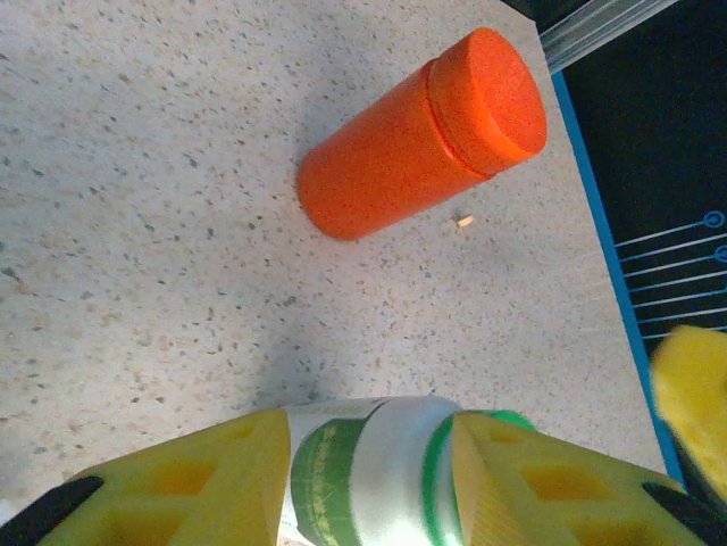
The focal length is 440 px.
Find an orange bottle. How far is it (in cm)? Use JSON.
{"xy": [462, 120], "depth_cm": 15.2}
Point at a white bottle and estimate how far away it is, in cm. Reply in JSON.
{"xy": [369, 482], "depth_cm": 11.3}
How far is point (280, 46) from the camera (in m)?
0.241
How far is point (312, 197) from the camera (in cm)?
21.6
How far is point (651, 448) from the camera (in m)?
0.429
